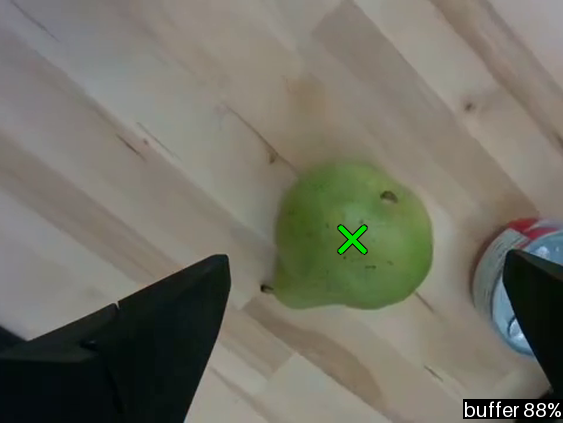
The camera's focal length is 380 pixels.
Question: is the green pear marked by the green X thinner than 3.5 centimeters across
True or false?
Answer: false

